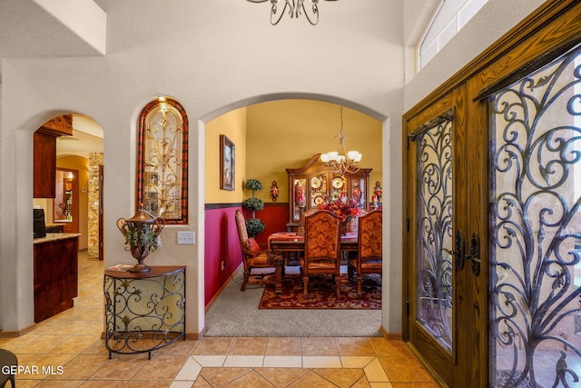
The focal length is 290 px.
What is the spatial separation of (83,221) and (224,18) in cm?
781

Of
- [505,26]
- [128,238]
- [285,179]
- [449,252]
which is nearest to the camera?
[505,26]

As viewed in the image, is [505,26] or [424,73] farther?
[424,73]

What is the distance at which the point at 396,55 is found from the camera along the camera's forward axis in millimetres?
2906

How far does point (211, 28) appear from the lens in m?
2.91

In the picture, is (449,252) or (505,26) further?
(449,252)

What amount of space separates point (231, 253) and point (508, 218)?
4389 millimetres

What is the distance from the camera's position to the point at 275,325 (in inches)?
124

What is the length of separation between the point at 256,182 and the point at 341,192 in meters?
1.91

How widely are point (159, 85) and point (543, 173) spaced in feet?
10.1

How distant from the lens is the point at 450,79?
2.04 m

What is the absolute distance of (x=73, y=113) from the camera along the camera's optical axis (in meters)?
2.93

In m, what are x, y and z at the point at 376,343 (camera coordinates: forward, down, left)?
(2.83, 1.43, -0.82)

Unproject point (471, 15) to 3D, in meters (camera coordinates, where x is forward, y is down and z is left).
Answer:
(2.00, -1.21, -1.23)

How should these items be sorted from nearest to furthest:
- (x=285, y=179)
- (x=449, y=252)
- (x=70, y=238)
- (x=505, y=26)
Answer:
(x=505, y=26) → (x=449, y=252) → (x=70, y=238) → (x=285, y=179)

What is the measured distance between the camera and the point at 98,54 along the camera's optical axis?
2877 mm

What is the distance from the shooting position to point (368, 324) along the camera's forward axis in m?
3.20

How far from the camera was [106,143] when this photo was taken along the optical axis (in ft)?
9.47

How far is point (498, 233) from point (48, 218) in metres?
9.37

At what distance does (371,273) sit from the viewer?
4000mm

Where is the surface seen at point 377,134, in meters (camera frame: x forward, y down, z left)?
(7.00, -1.42, -2.06)

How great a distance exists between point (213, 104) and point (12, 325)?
9.65ft

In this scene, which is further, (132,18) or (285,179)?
(285,179)
